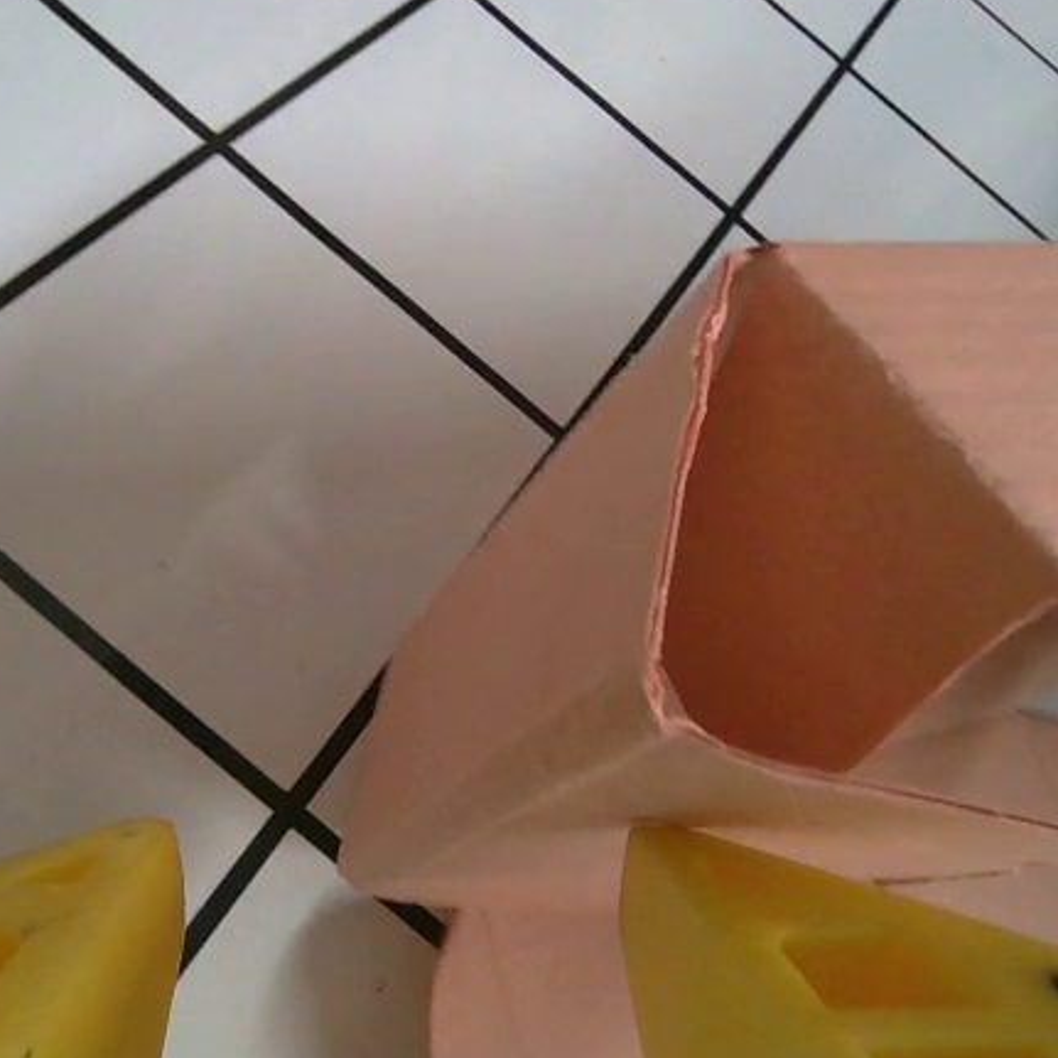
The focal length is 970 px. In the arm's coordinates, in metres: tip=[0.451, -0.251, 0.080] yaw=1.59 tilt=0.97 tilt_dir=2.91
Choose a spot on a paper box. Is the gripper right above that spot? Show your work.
Paper box: at (884, 489)
Where the gripper would land: (248, 923)
Gap right in the picture ≈ 0.020 m
Gap up in the picture ≈ 0.023 m
Picture right, in the arm's axes = (cos(yaw), sin(yaw)) = (cos(1.59), sin(1.59)) = (-0.019, 1.000)
Picture up, in the arm's axes = (-sin(yaw), cos(yaw)) = (-1.000, -0.019)
Move = gap right × picture right + gap up × picture up = 0.020 × (-0.019, 1.000) + 0.023 × (-1.000, -0.019) = (-0.023, 0.020) m
New position = tip + move = (0.451, -0.251) + (-0.023, 0.020) = (0.428, -0.231) m
Length of the move = √((-0.023)² + 0.020²) = 0.030 m
Lined up (within 0.02 m)? 0.030 ≥ 0.02, so no
